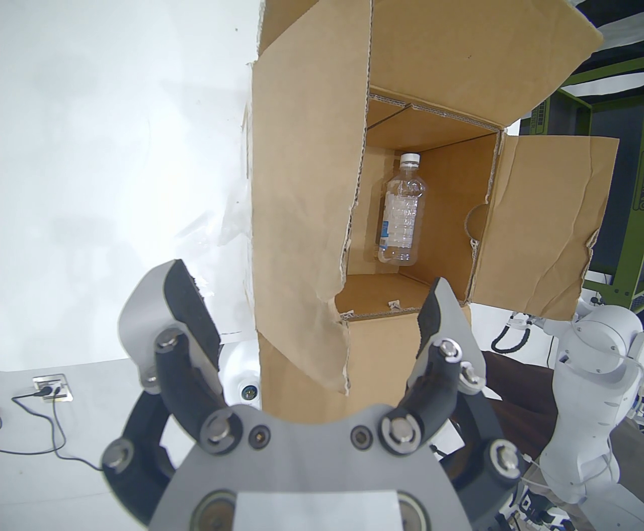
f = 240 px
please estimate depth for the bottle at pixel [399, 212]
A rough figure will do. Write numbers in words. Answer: Thirty-nine centimetres
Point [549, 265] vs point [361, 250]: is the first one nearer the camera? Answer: Yes
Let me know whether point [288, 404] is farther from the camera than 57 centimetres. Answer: No
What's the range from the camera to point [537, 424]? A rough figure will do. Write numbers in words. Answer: Sixty-eight centimetres
